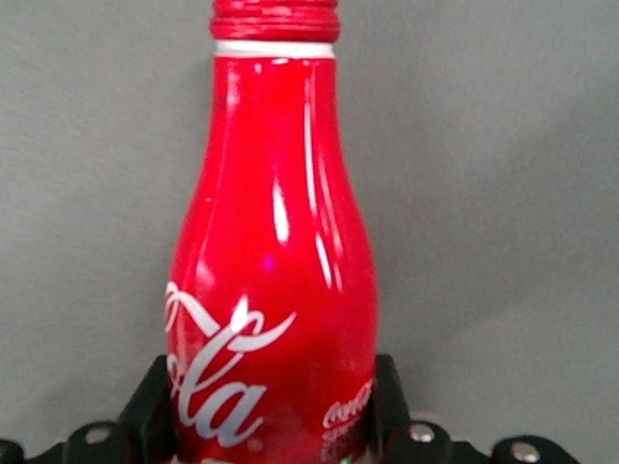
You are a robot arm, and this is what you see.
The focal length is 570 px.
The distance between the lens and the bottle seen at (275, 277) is 107 mm.
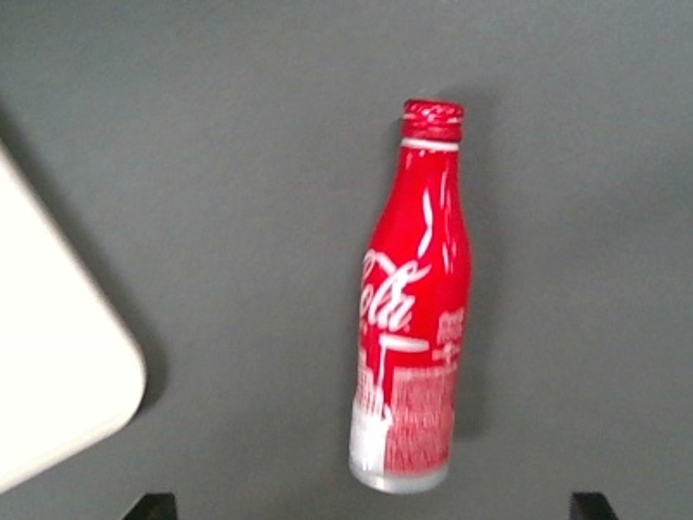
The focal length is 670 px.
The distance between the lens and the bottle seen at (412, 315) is 291 mm.
